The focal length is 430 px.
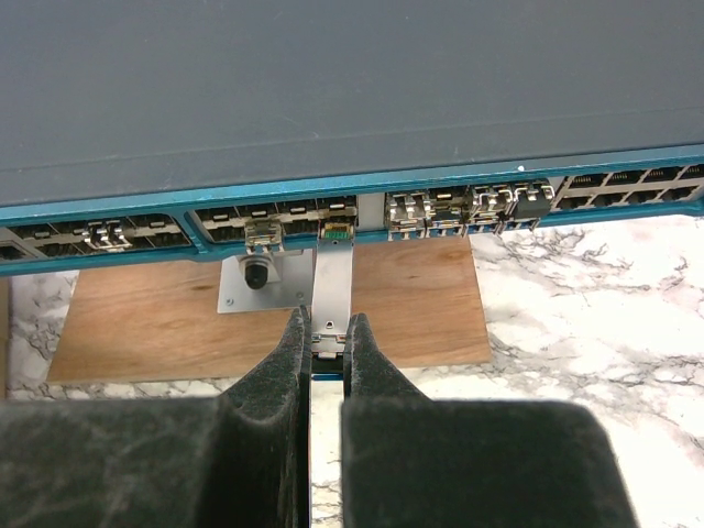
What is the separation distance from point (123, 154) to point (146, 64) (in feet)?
0.154

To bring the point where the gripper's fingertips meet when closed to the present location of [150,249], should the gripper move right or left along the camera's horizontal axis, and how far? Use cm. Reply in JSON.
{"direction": "left", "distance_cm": 7.5}

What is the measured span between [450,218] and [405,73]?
0.192 feet

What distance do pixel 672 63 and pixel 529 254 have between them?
0.318 metres

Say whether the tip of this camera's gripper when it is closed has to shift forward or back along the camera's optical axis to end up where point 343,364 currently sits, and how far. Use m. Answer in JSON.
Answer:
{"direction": "back", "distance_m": 0.027}

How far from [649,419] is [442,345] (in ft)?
0.631

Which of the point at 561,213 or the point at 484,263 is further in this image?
the point at 484,263

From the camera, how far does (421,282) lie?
0.447 meters

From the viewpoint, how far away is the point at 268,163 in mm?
147

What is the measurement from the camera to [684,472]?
360mm

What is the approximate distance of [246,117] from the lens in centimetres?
15.7

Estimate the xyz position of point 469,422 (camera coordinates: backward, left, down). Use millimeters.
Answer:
(-33, -9, 12)

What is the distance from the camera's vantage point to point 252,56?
172 millimetres

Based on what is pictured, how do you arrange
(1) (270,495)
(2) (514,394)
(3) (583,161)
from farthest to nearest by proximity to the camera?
1. (2) (514,394)
2. (3) (583,161)
3. (1) (270,495)

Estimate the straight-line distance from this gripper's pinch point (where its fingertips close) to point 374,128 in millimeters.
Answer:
70

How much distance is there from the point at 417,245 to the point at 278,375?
388 mm

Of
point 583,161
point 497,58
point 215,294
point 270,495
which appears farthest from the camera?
point 215,294

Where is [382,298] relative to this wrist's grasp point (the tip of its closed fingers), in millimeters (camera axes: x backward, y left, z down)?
(-293, -33, 12)

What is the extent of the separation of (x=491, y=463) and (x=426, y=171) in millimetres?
124

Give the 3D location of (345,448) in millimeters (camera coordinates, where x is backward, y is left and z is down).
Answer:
(-43, 1, 18)

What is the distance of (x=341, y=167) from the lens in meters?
0.146

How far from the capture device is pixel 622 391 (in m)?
0.394

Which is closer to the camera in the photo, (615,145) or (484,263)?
(615,145)

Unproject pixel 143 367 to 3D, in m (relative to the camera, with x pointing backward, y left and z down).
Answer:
(-0.429, 0.212, 0.101)

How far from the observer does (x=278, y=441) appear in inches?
2.40

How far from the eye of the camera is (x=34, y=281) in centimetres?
50.2

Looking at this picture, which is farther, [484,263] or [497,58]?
[484,263]
